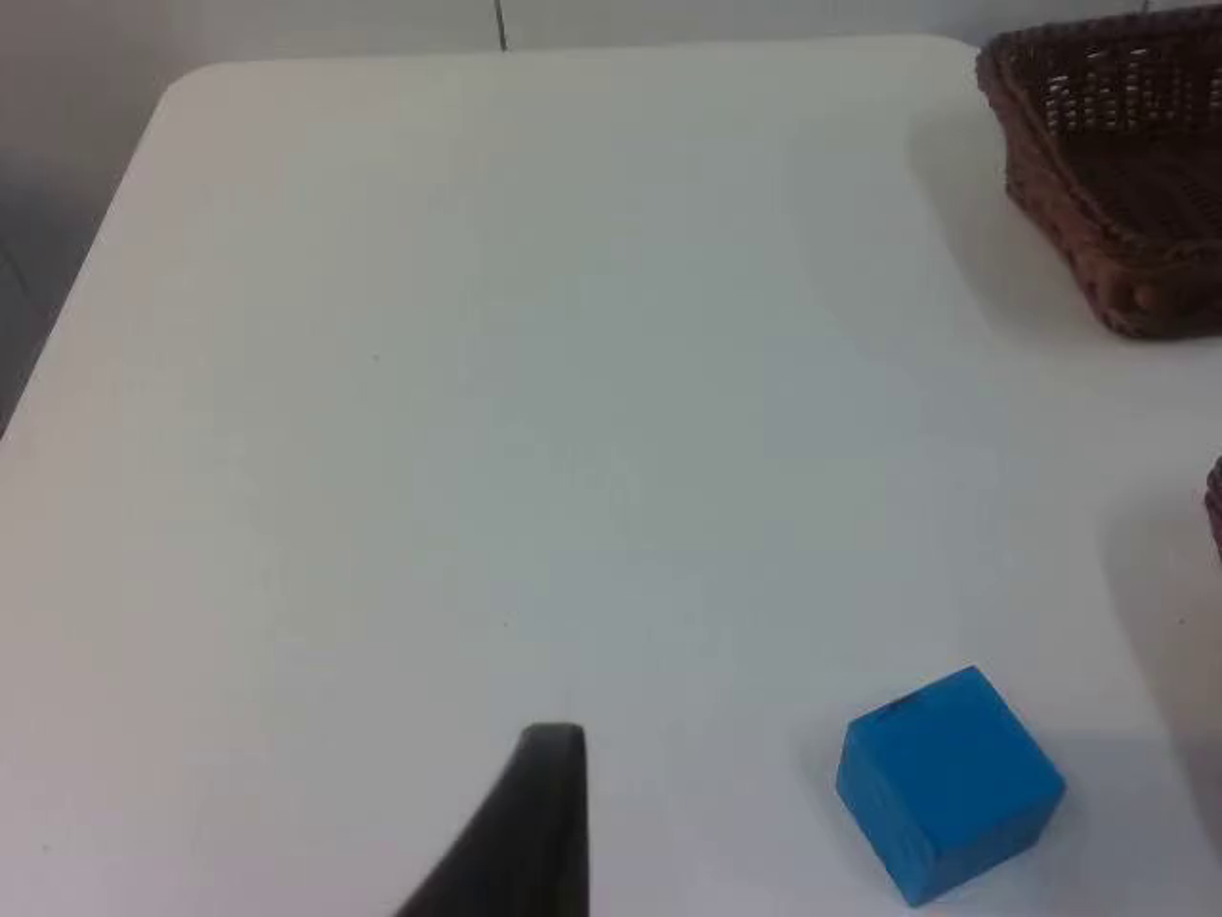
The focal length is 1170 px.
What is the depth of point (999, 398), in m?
0.539
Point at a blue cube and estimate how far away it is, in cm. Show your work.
Location: (949, 782)
Edges: (861, 832), (1028, 732)
Span in pixels = √((1028 − 861)² + (832 − 732)²) = 195 px
Real span ≈ 6.7 cm
Distance = focal length × real span ÷ span in pixels = 1170 × 6.7 ÷ 195 = 40.2 cm
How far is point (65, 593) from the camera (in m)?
0.493
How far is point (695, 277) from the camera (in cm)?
60.4
